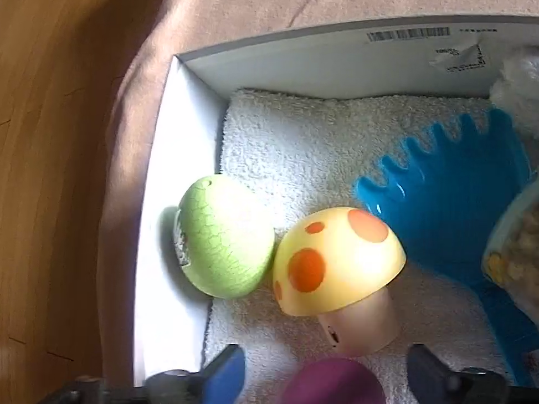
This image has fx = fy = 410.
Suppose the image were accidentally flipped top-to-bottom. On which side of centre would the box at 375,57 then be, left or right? right
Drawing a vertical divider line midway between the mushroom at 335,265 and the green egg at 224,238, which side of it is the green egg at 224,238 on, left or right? left
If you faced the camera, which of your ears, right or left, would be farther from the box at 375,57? right
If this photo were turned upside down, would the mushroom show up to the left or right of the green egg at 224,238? left
